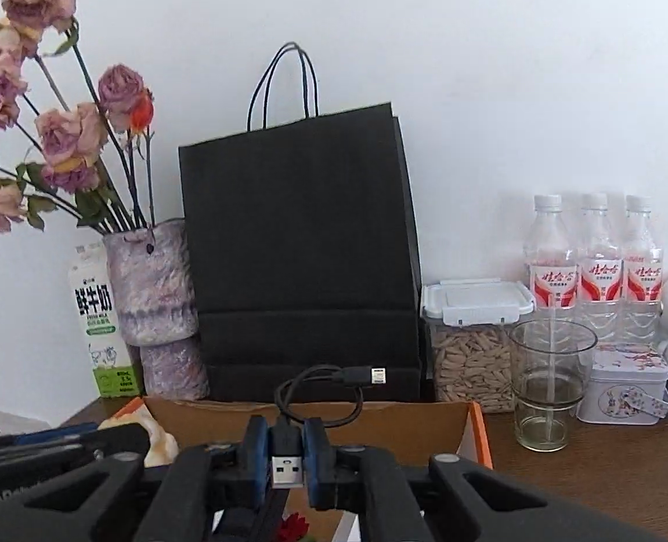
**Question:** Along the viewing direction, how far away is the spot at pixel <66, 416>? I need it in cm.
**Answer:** 76.1

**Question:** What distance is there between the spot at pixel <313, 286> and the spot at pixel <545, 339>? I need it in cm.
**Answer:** 24.4

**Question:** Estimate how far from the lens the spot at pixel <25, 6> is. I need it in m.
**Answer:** 0.252

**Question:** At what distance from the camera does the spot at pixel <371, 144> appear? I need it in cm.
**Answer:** 39.8

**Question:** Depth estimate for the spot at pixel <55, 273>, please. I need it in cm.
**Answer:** 68.0

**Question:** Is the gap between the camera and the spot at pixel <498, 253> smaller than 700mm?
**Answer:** yes

